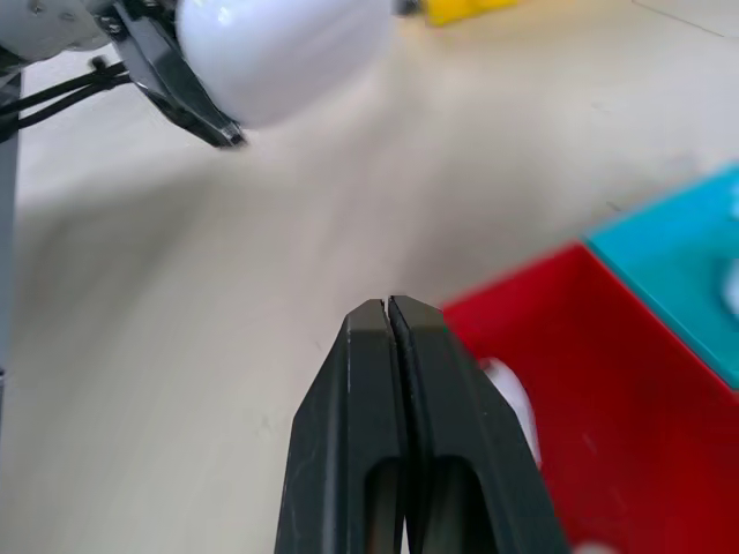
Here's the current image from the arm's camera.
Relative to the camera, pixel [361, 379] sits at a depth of 2.6 in.
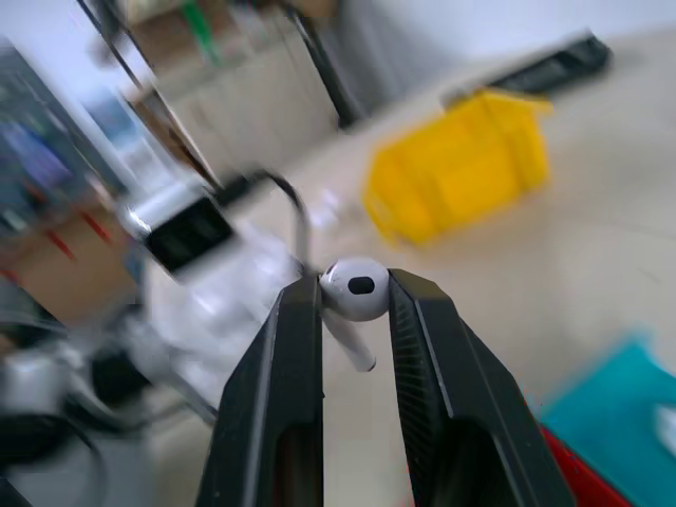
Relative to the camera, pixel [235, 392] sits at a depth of 2.5 in.
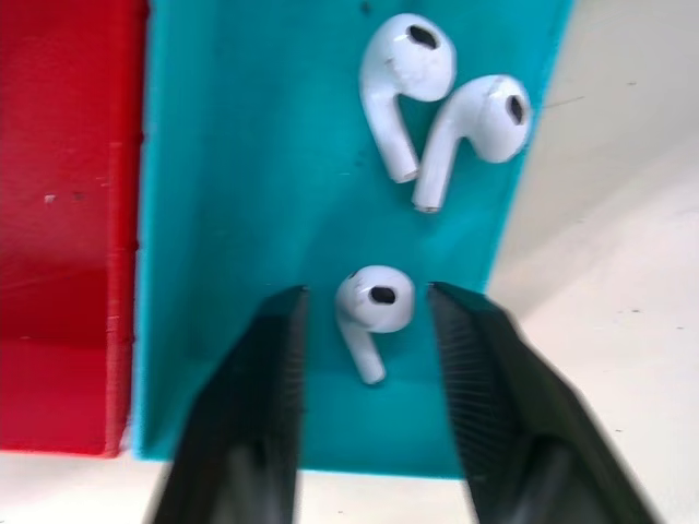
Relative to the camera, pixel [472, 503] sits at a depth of 2.9 in.
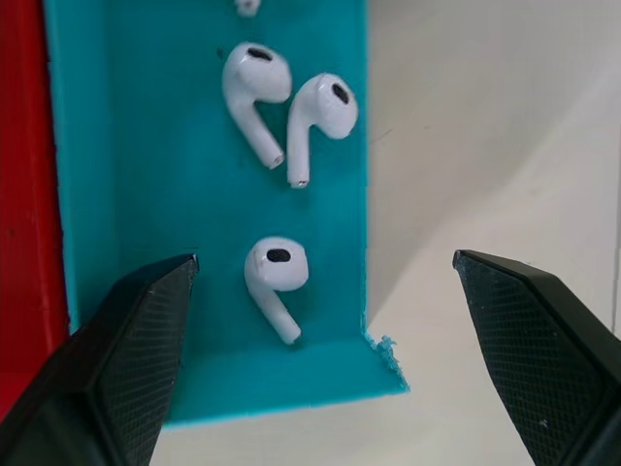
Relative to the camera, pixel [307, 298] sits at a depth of 5.3 in.
